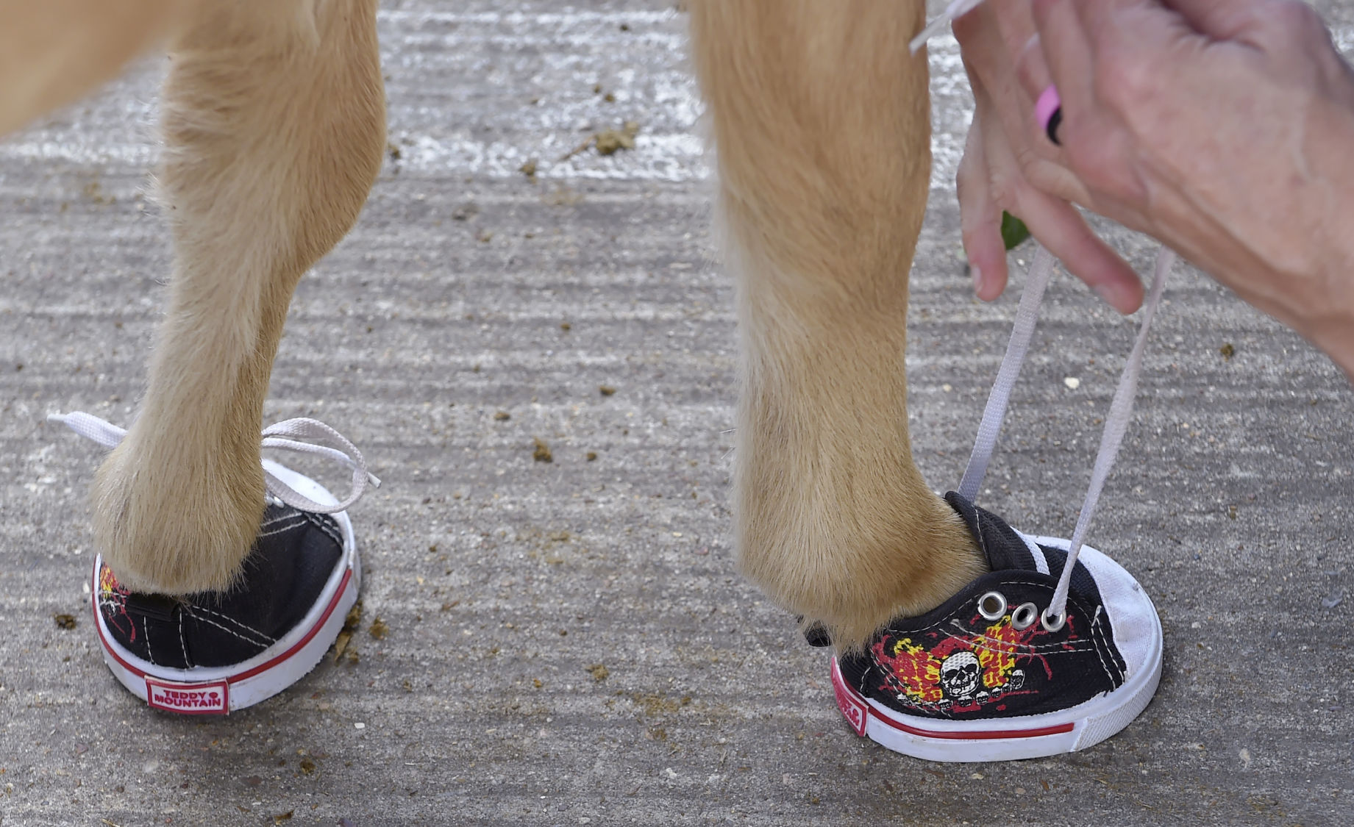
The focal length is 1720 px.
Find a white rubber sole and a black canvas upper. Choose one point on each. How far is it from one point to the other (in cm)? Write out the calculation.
White rubber sole: at (1010, 730), depth ≈ 50.9 cm
Black canvas upper: at (996, 648), depth ≈ 50.4 cm
Gap across the image ≈ 2.6 cm
Depth gap = 50.9 − 50.4 = 0.5 cm
Total distance = √(gap across the image² + depth gap²) = √(2.6² + 0.5²) = 2.6 cm
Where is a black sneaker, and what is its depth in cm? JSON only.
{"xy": [1007, 658], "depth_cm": 50.6}
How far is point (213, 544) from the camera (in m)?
0.503
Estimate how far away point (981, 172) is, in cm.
47.9
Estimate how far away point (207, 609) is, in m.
0.523
